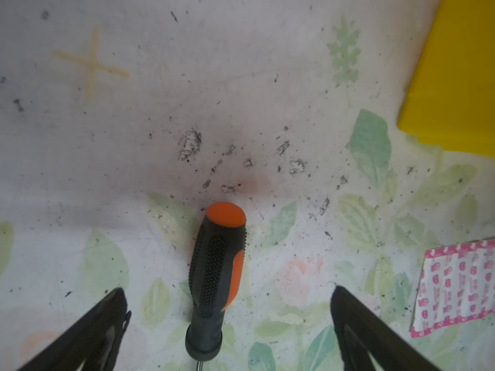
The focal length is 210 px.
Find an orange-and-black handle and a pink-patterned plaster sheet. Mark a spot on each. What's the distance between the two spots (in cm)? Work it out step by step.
Orange-and-black handle: at (217, 258), depth ≈ 11.0 cm
Pink-patterned plaster sheet: at (470, 272), depth ≈ 19.6 cm
Offset in the image plane ≈ 23.4 cm
Depth offset = 19.6 - 11.0 = 8.6 cm
Total distance = √(offset in the image plane² + depth offset²) = √(23.4² + 8.6²) = 24.9 cm
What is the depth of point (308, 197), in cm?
14.5
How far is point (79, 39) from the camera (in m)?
0.101
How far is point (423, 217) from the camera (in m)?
0.169
